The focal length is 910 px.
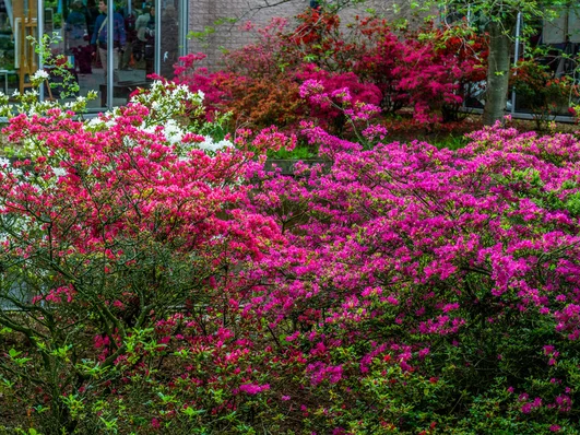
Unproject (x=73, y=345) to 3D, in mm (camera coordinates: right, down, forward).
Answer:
(-1129, 670, 4721)

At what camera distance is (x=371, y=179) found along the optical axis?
678cm

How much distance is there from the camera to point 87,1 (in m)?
15.9

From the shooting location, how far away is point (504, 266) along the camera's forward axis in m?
4.56

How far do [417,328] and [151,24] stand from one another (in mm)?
13485

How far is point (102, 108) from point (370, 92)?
5412mm

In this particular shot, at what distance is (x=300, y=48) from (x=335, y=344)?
11.1 m

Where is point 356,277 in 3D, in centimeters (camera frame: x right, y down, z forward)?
(38, 34, 522)

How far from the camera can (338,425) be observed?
17.0ft

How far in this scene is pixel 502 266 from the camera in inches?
180

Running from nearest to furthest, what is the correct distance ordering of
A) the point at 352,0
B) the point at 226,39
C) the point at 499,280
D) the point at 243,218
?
1. the point at 499,280
2. the point at 243,218
3. the point at 352,0
4. the point at 226,39

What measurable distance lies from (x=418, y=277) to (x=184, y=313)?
1.45 m

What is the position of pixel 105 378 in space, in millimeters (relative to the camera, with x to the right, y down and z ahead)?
(-1038, 906, 5085)

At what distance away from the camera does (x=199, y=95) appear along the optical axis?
966 centimetres

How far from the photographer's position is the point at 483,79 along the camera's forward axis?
52.0 feet

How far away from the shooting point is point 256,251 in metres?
5.53

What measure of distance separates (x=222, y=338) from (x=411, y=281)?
1.13m

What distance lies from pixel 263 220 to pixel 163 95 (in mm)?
4318

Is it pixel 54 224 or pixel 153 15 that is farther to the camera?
pixel 153 15

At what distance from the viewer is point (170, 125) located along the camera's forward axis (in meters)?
8.33

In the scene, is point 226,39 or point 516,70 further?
point 226,39

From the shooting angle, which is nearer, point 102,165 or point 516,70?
point 102,165

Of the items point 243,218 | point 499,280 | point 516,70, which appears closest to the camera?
point 499,280
